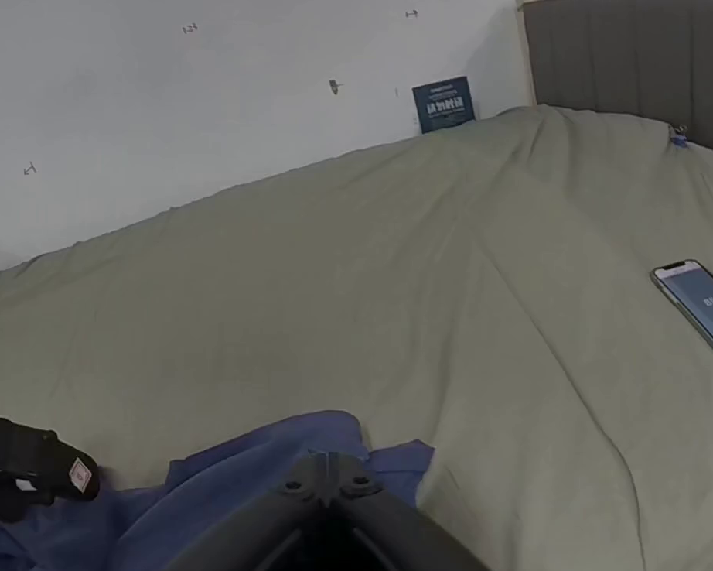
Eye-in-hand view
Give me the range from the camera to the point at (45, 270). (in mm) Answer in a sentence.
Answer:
From the lens, the point at (45, 270) is about 989 millimeters away.
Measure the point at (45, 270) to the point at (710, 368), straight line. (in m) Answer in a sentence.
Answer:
A straight line from the point at (45, 270) to the point at (710, 368) would be 1.347 meters long.
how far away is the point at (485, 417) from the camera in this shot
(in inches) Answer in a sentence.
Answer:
The distance between the lens and the point at (485, 417) is 13.8 inches.
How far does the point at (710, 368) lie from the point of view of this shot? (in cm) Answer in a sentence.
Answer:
The range from the camera to the point at (710, 368) is 31.3 centimeters.
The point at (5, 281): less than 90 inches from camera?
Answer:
Yep.
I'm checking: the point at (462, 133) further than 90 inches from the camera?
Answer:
Nope.
